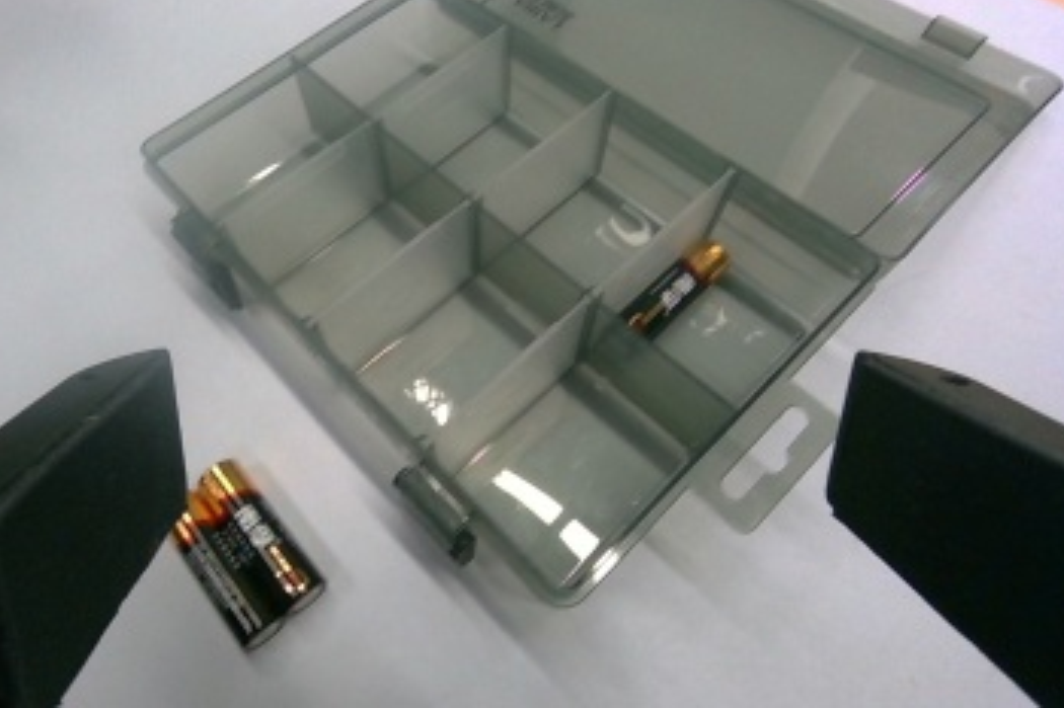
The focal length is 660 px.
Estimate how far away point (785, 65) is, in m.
0.269
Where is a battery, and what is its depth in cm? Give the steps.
Pixel: (296, 581)
Endpoints: (210, 468), (310, 602)
Size in pixels = √((310 - 210)² + (602 - 468)²) = 167 px
Actual size ≈ 5.0 cm
Depth = focal length · actual size / size in pixels = 660 · 5.0 / 167 = 19.8 cm
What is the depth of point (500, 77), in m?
0.255
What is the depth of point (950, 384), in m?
0.079
